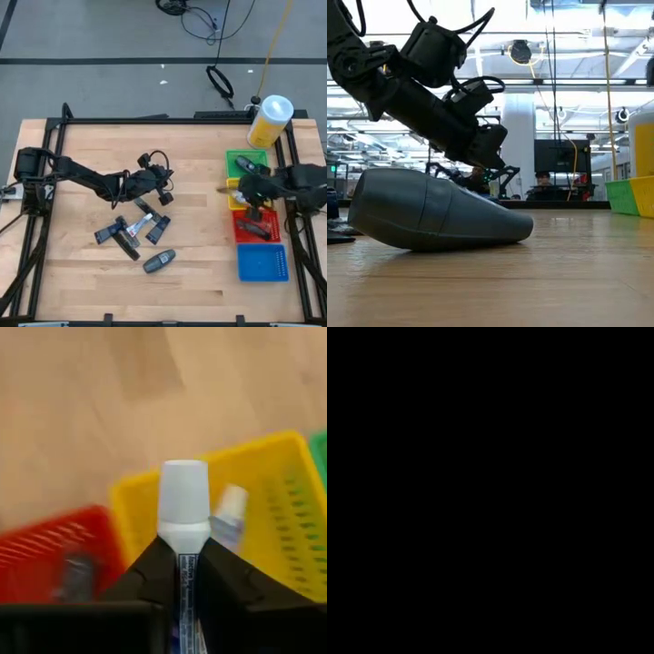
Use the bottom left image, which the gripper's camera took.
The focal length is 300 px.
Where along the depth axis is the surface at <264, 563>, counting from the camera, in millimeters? 223 mm
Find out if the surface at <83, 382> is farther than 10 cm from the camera yes
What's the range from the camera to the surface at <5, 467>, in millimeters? 226 mm
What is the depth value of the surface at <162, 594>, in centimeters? 6.2 cm
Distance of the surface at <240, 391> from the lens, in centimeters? 25.3 cm
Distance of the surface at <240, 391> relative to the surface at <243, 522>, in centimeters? 11.3 cm
